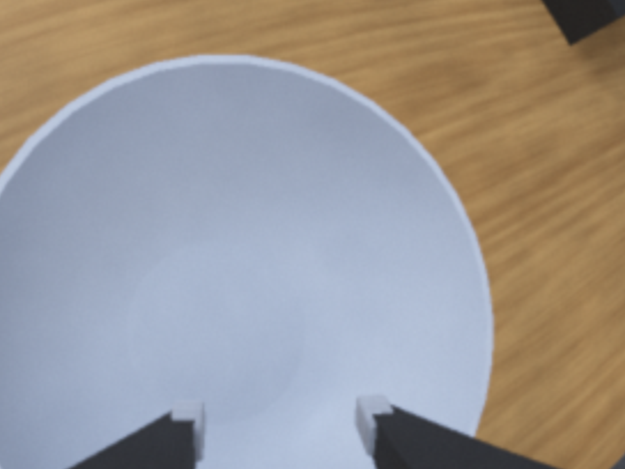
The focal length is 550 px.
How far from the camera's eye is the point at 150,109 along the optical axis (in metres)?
0.175

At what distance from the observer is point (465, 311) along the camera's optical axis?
0.201 metres

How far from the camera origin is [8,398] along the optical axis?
0.143 metres

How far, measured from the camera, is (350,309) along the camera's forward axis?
225 millimetres

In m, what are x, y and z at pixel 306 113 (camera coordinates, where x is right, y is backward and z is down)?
(-0.002, -0.197, -0.044)

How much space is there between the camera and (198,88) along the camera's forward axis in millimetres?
179

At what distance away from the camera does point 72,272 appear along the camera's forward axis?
18.0cm

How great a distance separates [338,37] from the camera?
0.858 ft

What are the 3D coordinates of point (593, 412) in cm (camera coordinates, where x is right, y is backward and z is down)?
(17.2, -28.9, 10.2)

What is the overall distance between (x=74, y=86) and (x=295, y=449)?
173mm

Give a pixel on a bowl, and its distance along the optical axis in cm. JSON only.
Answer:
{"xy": [228, 300], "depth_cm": 21.2}

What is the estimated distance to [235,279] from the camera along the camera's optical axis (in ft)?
0.704
